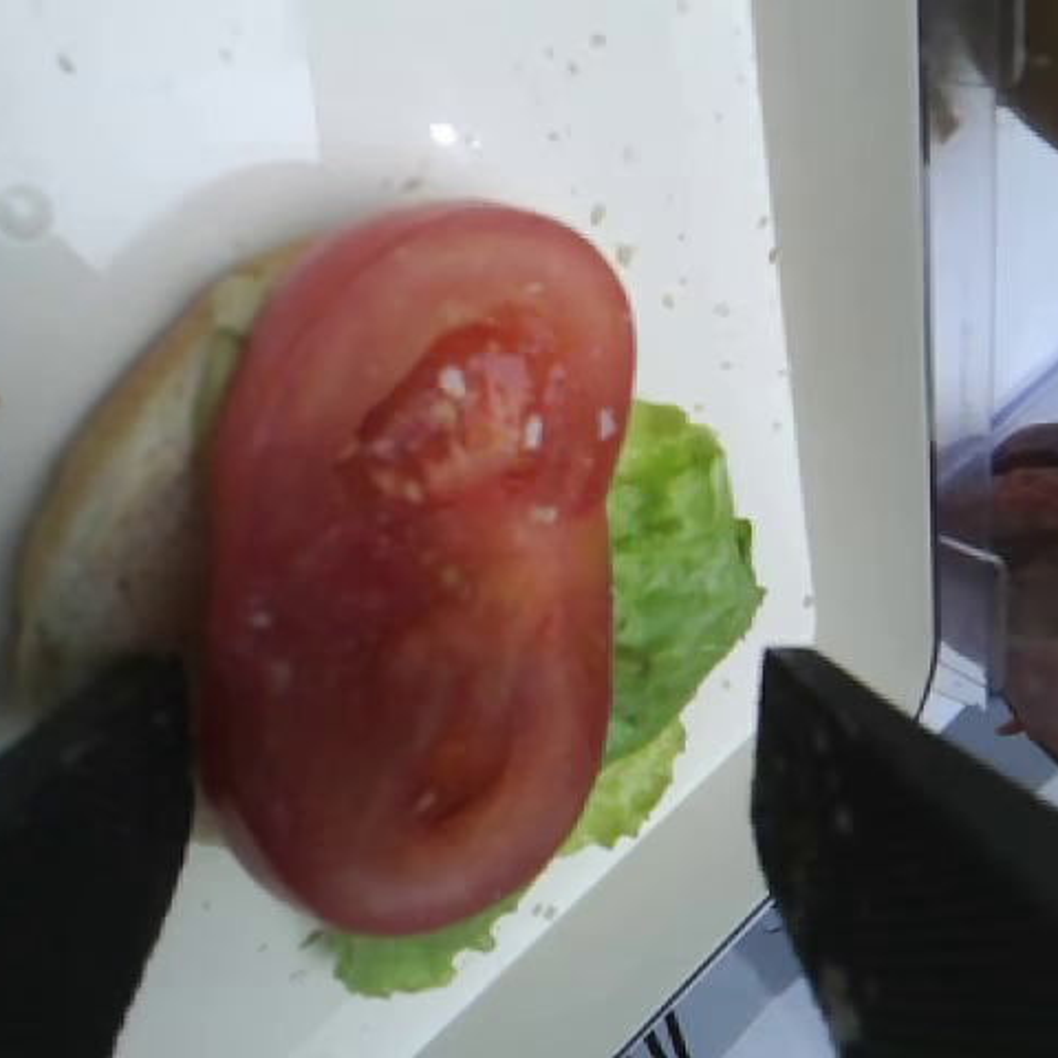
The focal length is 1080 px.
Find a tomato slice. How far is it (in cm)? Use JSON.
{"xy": [424, 563], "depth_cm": 13.2}
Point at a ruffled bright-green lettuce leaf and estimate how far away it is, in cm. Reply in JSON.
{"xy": [675, 563], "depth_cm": 16.8}
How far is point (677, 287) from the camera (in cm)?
18.3
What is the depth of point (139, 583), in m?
0.125
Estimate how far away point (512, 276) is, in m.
0.130
